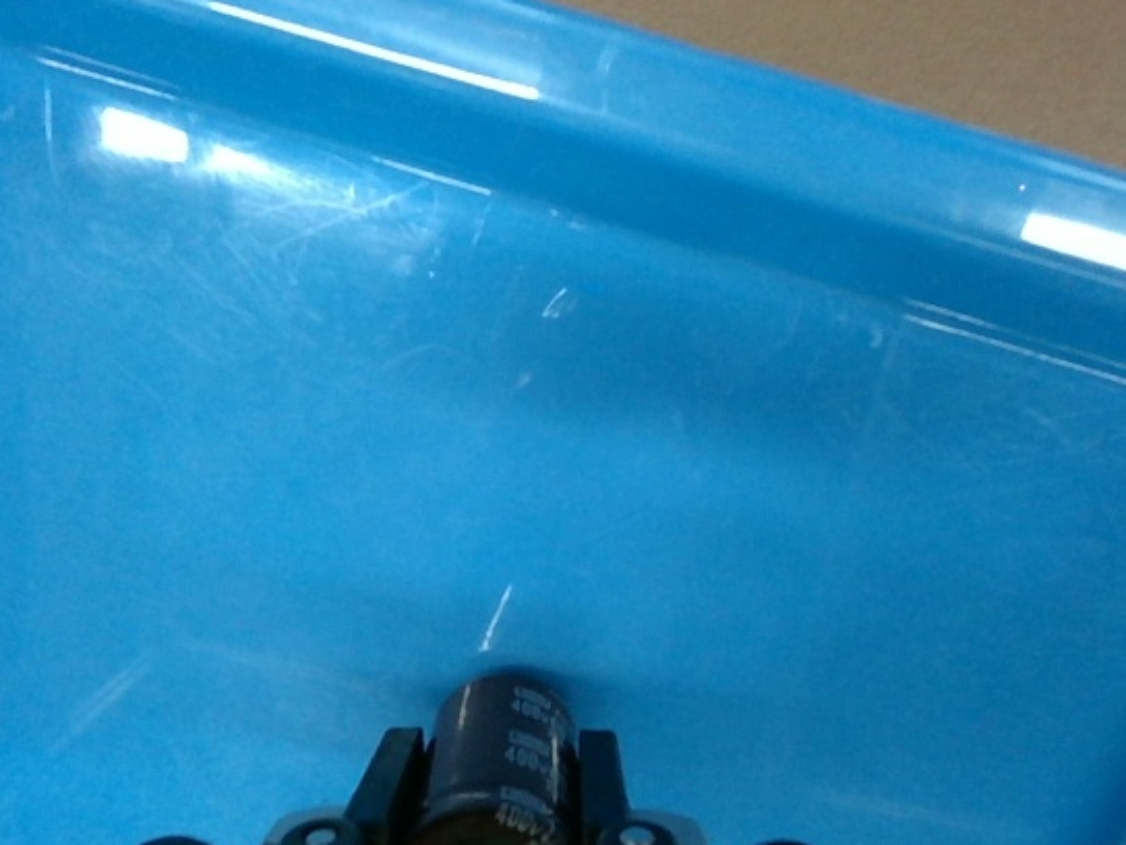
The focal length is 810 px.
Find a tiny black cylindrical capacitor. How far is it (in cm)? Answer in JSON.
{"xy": [495, 812], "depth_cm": 12.5}
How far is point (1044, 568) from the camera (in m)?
0.153
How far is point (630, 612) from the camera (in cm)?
16.2
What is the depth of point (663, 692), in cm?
16.7
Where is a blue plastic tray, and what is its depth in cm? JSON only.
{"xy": [504, 371], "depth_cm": 14.9}
